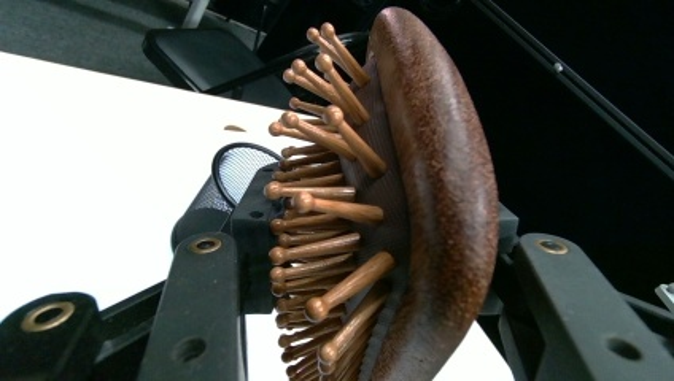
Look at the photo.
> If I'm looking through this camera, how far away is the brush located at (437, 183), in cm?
6.2 centimetres.
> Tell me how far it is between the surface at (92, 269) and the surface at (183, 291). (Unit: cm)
24.7 centimetres.
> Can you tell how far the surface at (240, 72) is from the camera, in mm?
1039 millimetres.
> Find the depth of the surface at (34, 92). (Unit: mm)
332 millimetres.
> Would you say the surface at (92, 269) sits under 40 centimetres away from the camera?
Yes.
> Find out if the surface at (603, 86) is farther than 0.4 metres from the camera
Yes.
